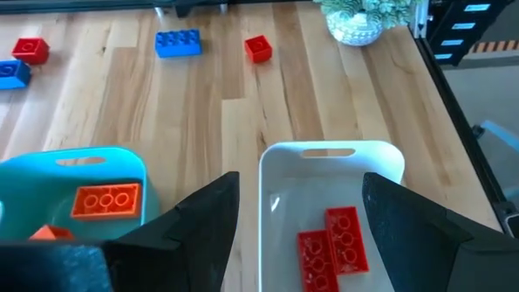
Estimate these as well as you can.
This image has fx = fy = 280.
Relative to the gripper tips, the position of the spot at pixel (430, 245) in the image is lower.
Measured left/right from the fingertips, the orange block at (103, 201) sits 19.7 cm to the left.
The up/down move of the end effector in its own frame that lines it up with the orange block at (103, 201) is 10.8 cm down.
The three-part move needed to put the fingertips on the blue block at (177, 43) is 16.2 cm to the left, 4.4 cm up and 33.3 cm forward.
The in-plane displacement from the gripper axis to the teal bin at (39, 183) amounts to 25.2 cm to the left and 8.3 cm down.
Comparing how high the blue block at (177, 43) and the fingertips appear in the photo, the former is higher.
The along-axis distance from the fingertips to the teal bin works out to 14.9 cm.
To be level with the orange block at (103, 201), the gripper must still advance 15.5 cm.
